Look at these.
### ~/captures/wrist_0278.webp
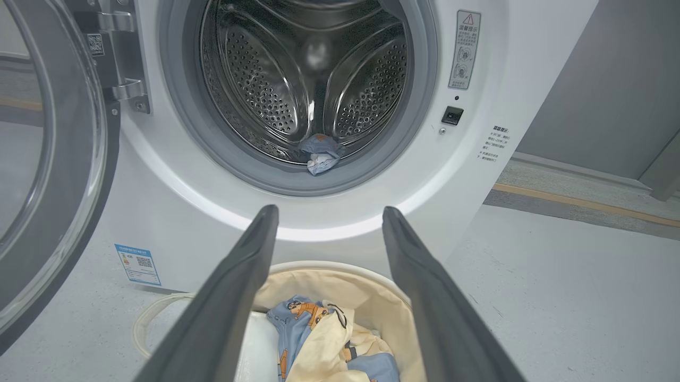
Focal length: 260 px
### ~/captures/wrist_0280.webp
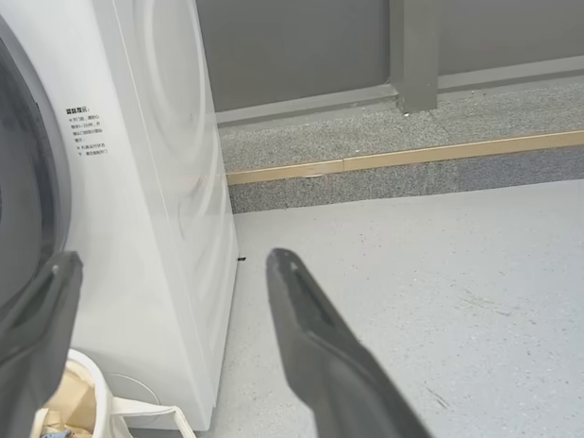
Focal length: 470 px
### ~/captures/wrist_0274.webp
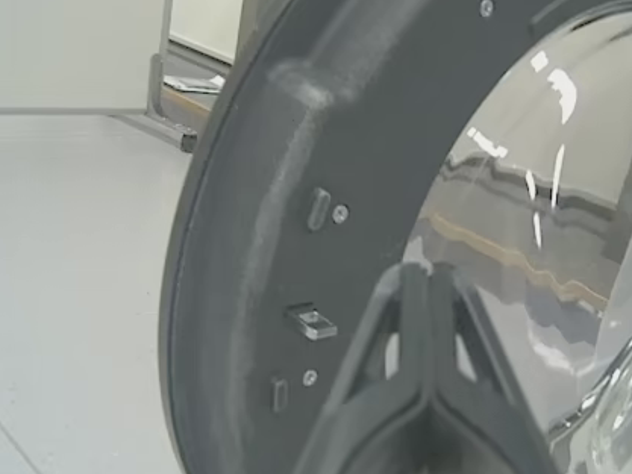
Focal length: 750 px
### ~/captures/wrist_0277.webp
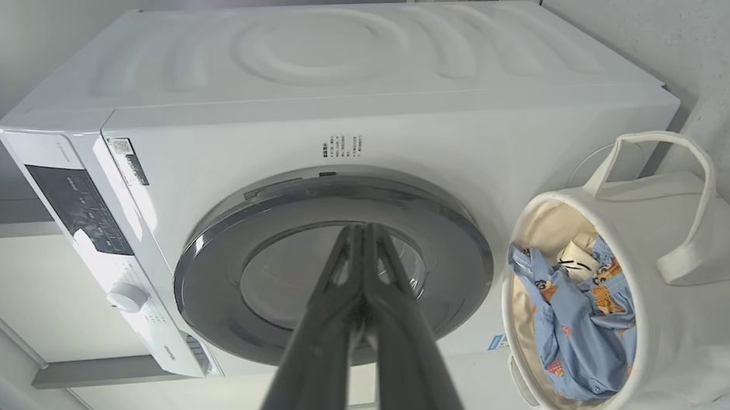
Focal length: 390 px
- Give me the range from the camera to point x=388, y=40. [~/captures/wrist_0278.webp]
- ~552 mm
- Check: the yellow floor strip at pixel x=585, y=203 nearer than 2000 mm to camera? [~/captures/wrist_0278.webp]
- yes
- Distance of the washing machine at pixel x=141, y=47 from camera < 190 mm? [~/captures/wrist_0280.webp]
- no
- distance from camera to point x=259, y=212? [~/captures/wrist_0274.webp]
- ~277 mm
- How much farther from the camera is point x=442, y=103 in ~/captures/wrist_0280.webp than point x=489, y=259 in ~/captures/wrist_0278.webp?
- 489 mm
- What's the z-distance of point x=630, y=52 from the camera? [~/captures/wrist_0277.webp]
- ~572 mm
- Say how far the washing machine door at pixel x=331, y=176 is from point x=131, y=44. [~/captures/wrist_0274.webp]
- ~1906 mm
